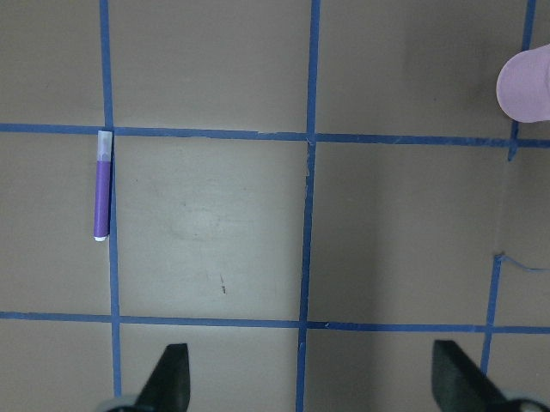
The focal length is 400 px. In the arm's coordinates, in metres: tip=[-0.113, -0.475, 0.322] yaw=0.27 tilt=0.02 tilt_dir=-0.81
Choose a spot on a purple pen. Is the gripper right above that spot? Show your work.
Purple pen: at (104, 136)
Where the gripper would land: (287, 219)
Gap right in the picture ≈ -0.215 m
Gap up in the picture ≈ 0.105 m
Picture right, in the arm's axes = (cos(yaw), sin(yaw)) = (cos(0.27), sin(0.27)) = (0.964, 0.267)
Picture up, in the arm's axes = (-sin(yaw), cos(yaw)) = (-0.267, 0.964)
Move = gap right × picture right + gap up × picture up = -0.215 × (0.964, 0.267) + 0.105 × (-0.267, 0.964) = (-0.235, 0.044) m
New position = tip + move = (-0.113, -0.475) + (-0.235, 0.044) = (-0.348, -0.431) m
Length of the move = √((-0.235)² + 0.044²) = 0.239 m
Lined up (within 0.02 m)? 0.239 ≥ 0.02, so no
